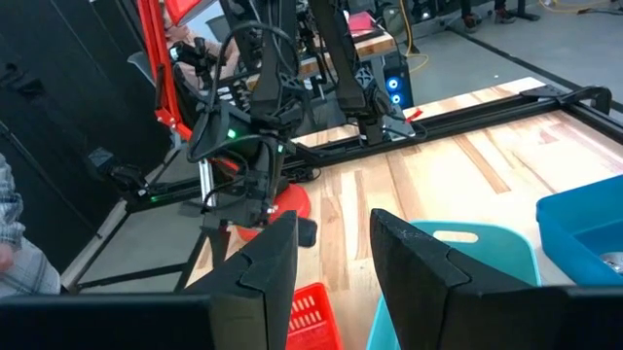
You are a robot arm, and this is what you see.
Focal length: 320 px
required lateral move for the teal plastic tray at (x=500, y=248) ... right
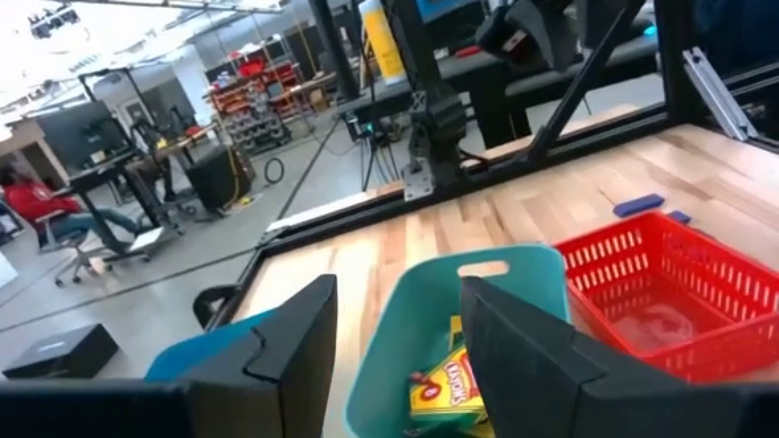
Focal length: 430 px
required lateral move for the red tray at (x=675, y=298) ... right
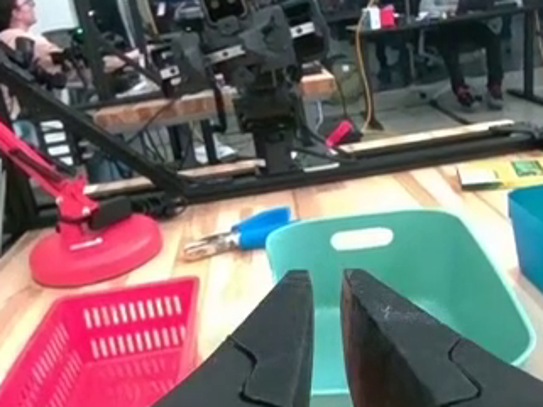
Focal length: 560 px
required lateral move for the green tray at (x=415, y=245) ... right
